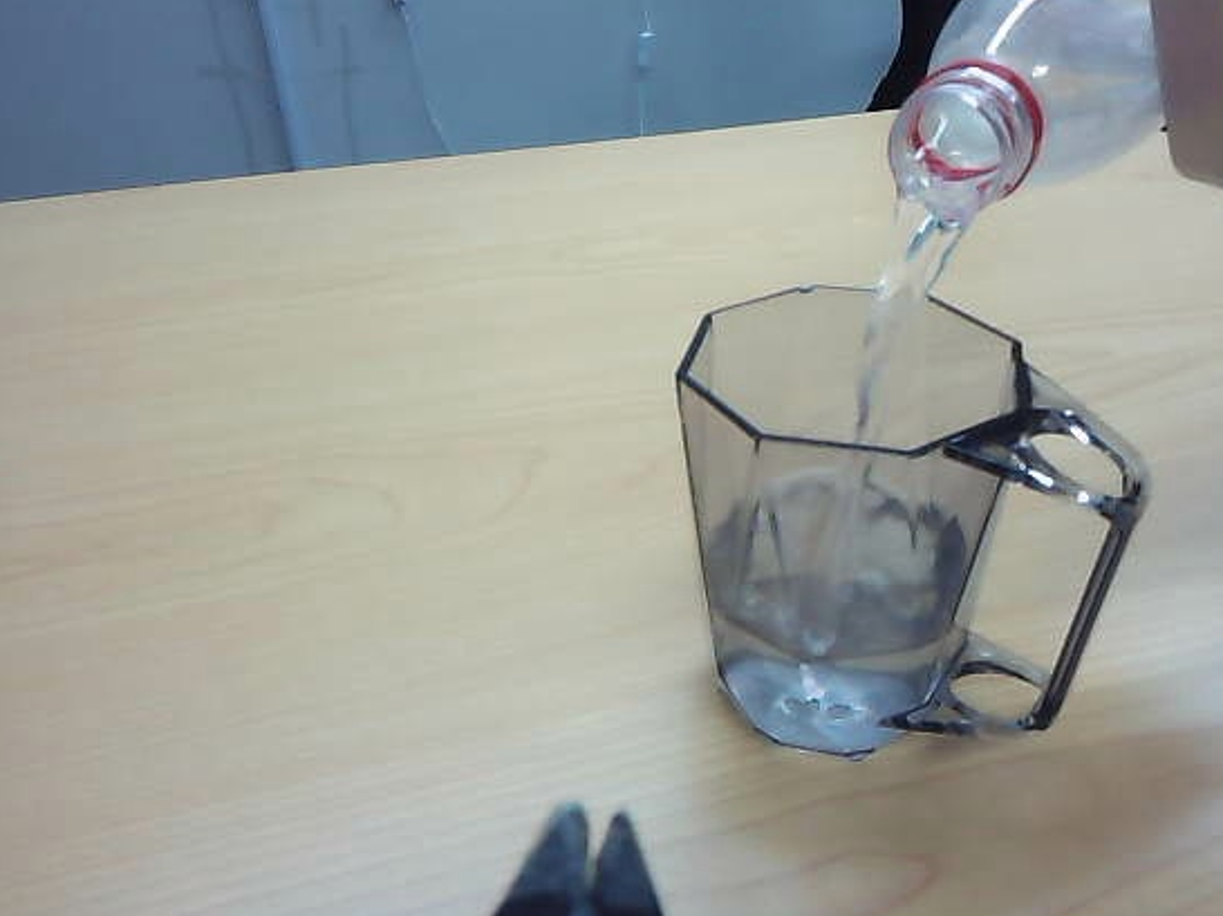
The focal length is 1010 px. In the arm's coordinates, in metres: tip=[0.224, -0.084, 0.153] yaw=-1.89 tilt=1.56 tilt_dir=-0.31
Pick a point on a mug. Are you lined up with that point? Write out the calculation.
Mug: at (841, 543)
Going straight down, the gripper lands: below the image
Error right in the image ≈ 0.039 m
Error up in the image ≈ 0.122 m
Image right, in the arm's axes = (cos(yaw), sin(yaw)) = (cos(-1.89), sin(-1.89)) = (-0.314, -0.949)
Image up, in the arm's axes = (-sin(yaw), cos(yaw)) = (0.949, -0.314)
Move = error right * image right + error up * image up = 0.039 * (-0.314, -0.949) + 0.122 * (0.949, -0.314) = (0.104, -0.075) m
Target = tip + move = (0.224, -0.084) + (0.104, -0.075) = (0.328, -0.159) m
Distance to move = sqrt(0.104^2 + (-0.075)^2) = 0.128 m
Lined up (within 0.02 m)? 0.128 >= 0.02, so no
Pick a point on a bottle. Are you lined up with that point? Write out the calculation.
Bottle: at (1040, 88)
Going straight down, the gripper lands: below the image
Error right in the image ≈ 0.088 m
Error up in the image ≈ 0.181 m
Image right, in the arm's axes = (cos(yaw), sin(yaw)) = (cos(-1.89), sin(-1.89)) = (-0.314, -0.949)
Image up, in the arm's axes = (-sin(yaw), cos(yaw)) = (0.949, -0.314)
Move = error right * image right + error up * image up = 0.088 * (-0.314, -0.949) + 0.181 * (0.949, -0.314) = (0.144, -0.140) m
Target = tip + move = (0.224, -0.084) + (0.144, -0.140) = (0.368, -0.224) m
Distance to move = sqrt(0.144^2 + (-0.140)^2) = 0.201 m
Lined up (within 0.02 m)? 0.201 >= 0.02, so no
